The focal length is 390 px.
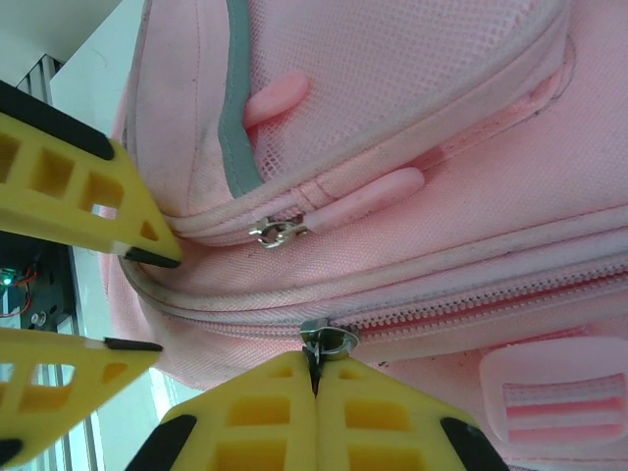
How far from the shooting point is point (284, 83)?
0.366ft

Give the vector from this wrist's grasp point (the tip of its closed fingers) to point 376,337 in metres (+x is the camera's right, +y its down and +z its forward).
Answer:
(0.014, -0.009, 0.001)

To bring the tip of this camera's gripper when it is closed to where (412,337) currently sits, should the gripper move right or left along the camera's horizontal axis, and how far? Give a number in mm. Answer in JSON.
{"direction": "right", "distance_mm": 23}

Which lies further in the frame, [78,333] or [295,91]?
[78,333]

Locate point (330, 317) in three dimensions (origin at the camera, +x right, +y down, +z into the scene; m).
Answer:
(0.004, 0.020, 0.095)

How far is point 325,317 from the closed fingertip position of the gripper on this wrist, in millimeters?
14

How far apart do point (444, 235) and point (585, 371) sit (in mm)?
45

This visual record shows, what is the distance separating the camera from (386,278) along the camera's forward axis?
9.1 cm

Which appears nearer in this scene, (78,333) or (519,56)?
(519,56)

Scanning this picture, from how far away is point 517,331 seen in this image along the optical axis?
9.0 centimetres

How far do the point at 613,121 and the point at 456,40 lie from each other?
0.127 ft

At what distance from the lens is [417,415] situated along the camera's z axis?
6.3 centimetres

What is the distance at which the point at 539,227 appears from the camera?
8.1cm

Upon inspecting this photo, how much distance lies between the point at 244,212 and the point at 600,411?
0.10 m

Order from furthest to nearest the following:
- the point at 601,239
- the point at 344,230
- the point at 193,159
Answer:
the point at 193,159
the point at 344,230
the point at 601,239

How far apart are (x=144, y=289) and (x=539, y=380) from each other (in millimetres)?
114

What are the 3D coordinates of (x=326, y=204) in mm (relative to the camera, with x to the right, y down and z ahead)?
(4, -8, 96)

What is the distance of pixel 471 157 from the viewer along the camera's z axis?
0.09m

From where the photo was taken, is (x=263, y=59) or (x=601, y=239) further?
(x=263, y=59)

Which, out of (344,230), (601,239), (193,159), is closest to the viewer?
(601,239)

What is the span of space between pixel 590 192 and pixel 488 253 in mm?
24

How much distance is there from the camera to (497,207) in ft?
0.28

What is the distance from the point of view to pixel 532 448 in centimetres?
9.5

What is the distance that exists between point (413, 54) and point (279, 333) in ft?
0.25

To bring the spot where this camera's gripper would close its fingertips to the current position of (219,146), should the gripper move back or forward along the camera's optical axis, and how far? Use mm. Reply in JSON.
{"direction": "forward", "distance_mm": 23}

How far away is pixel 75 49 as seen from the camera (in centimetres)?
55.3

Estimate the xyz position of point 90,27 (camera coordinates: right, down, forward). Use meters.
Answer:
(-0.311, -0.292, 0.537)
